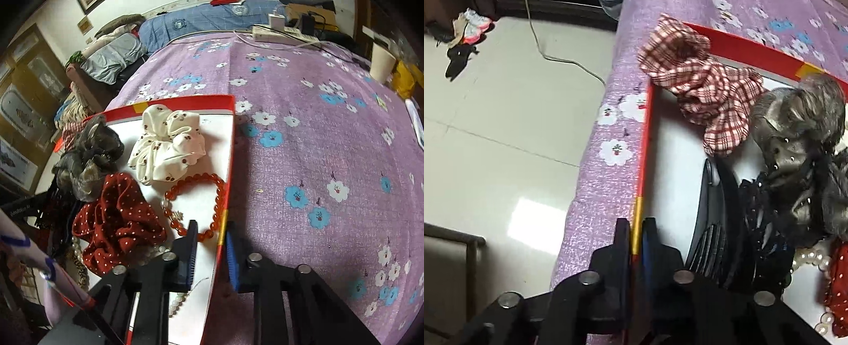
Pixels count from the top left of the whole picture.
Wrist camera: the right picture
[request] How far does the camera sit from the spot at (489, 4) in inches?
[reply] 41 inches.
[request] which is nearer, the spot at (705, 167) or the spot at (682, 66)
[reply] The spot at (682, 66).
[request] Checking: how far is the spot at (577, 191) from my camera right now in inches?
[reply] 6 inches.
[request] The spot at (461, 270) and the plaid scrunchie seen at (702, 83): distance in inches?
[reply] 40 inches.
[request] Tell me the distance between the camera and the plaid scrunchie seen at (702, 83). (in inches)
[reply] 5 inches.
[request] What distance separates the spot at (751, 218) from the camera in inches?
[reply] 5 inches.
